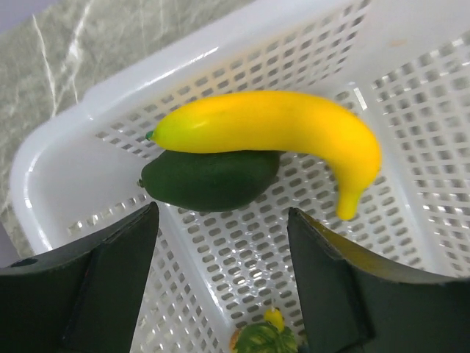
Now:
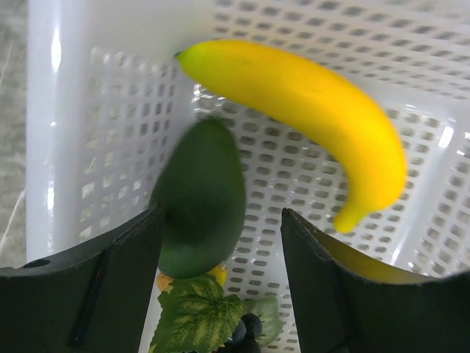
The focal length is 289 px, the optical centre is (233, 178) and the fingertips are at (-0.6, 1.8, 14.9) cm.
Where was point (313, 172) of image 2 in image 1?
[299, 177]
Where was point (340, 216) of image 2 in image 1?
[340, 205]
